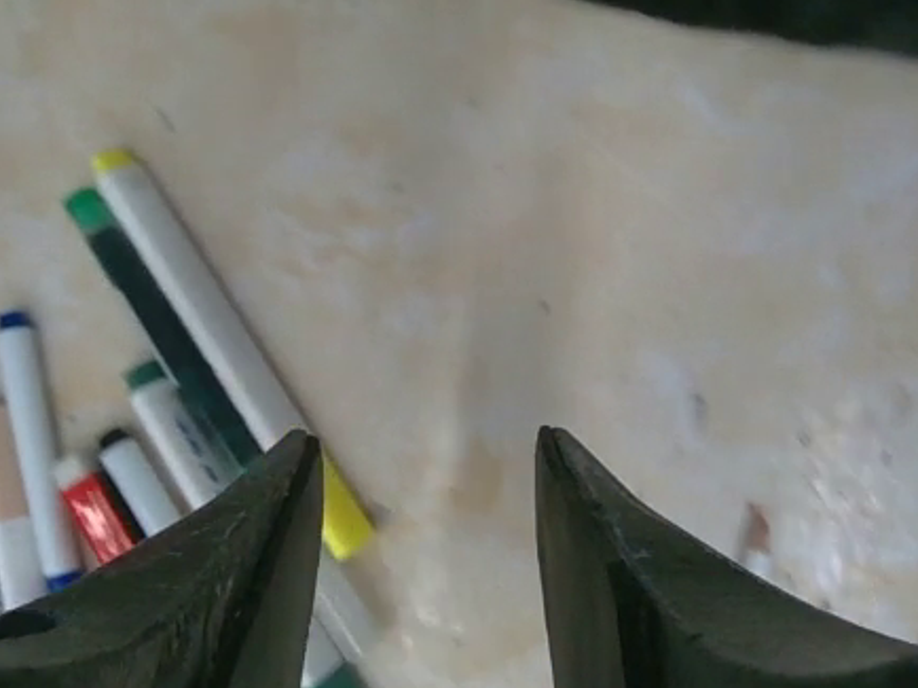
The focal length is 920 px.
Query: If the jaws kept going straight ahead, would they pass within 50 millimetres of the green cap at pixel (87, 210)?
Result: nope
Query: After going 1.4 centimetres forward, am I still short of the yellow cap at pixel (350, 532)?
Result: yep
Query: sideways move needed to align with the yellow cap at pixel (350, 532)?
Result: Maybe 0.9 inches to the left.
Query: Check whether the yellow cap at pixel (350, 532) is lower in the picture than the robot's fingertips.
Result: Yep.
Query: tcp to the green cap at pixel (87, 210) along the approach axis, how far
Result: The green cap at pixel (87, 210) is 3.9 inches ahead.
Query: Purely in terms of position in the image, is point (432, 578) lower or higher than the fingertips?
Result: In the image, point (432, 578) appears lower than the fingertips.
